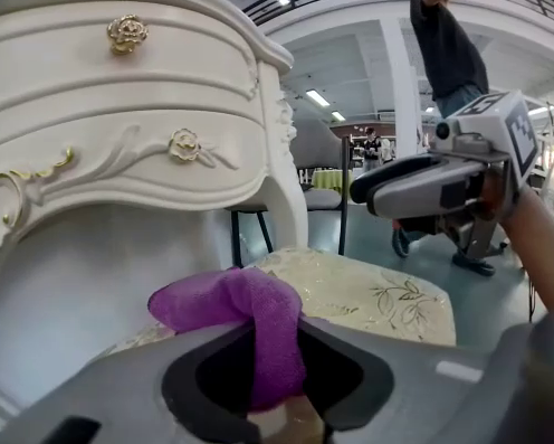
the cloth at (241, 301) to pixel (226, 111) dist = 18 centimetres.
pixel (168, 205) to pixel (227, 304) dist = 9 centimetres.
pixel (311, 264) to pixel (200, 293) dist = 14 centimetres.
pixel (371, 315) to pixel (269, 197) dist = 25 centimetres.
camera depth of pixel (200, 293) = 11 centimetres.
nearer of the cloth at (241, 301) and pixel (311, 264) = The cloth at (241, 301).
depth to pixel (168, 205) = 13 centimetres.
